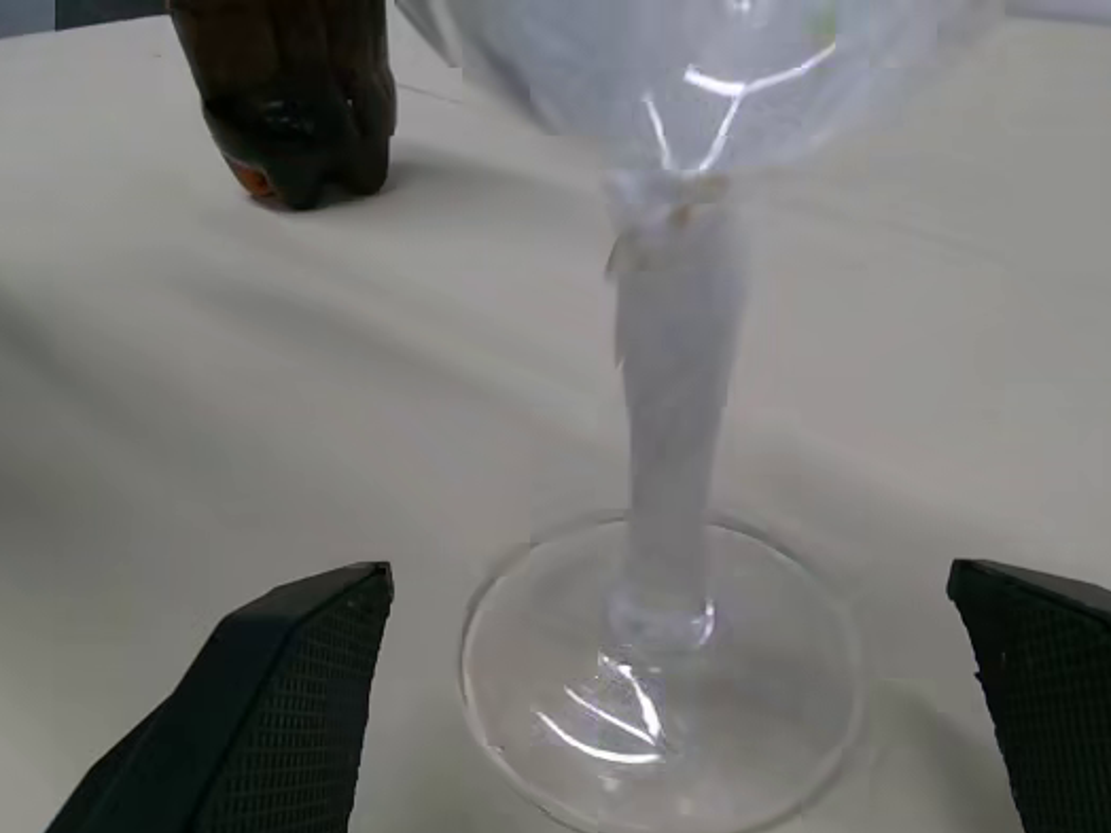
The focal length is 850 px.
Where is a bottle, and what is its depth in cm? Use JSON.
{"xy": [293, 79], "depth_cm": 28.6}
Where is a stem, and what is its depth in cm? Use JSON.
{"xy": [679, 287], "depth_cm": 7.8}
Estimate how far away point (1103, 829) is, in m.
0.072
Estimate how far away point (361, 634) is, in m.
0.092
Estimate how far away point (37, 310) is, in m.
0.267
